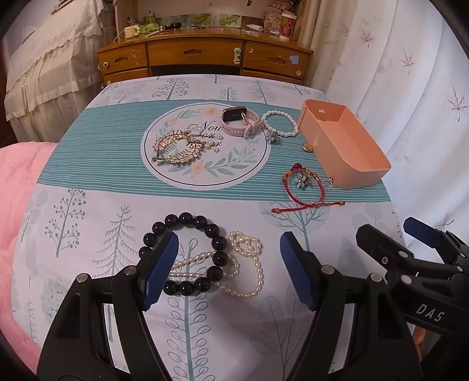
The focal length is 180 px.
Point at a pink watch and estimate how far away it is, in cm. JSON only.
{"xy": [240, 112], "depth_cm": 29.7}
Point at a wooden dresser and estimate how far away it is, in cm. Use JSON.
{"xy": [210, 50], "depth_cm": 70.5}
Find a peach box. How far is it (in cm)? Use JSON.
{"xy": [347, 154], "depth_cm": 28.7}
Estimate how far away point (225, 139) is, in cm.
27.3
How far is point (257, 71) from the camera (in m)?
0.793
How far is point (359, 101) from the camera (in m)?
0.438
